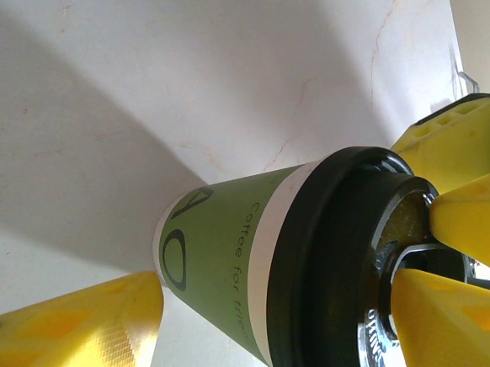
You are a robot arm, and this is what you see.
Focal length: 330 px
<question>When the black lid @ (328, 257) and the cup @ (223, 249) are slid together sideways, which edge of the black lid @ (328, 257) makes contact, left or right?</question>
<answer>Left</answer>
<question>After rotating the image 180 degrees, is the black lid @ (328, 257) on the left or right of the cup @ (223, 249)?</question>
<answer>Left</answer>
